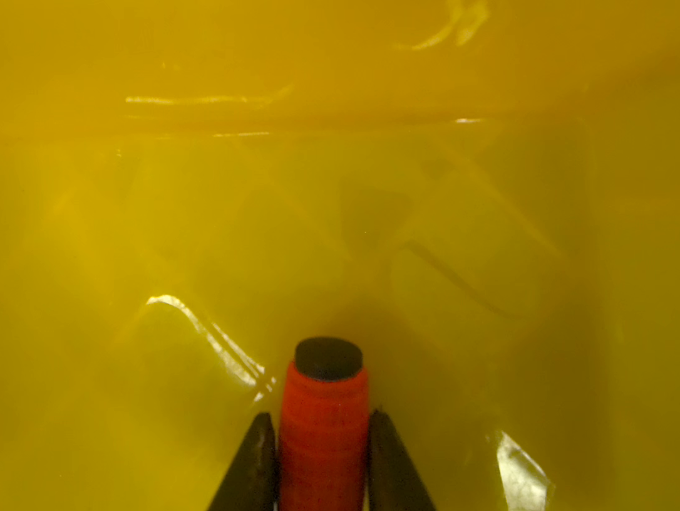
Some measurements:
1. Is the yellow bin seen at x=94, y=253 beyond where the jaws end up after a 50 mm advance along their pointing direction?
No
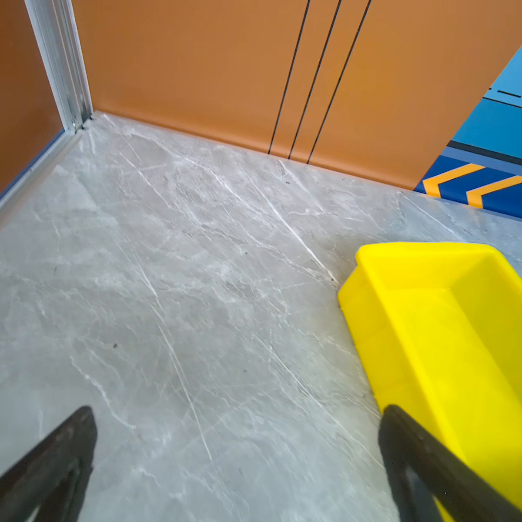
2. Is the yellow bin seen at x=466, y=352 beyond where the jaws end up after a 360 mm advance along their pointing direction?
No
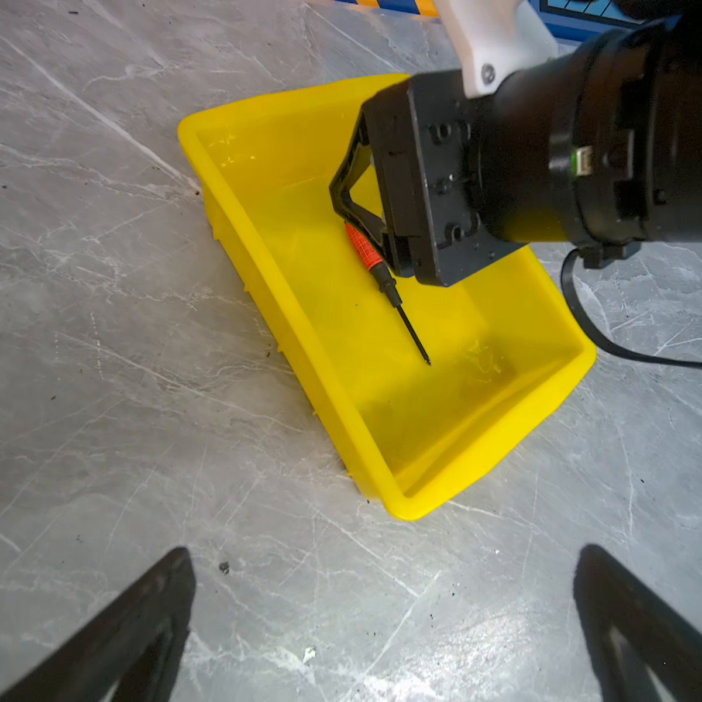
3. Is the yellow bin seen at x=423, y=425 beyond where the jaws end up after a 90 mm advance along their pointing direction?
Yes
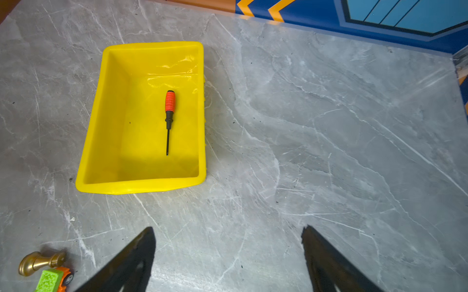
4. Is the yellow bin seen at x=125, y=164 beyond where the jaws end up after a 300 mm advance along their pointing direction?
No
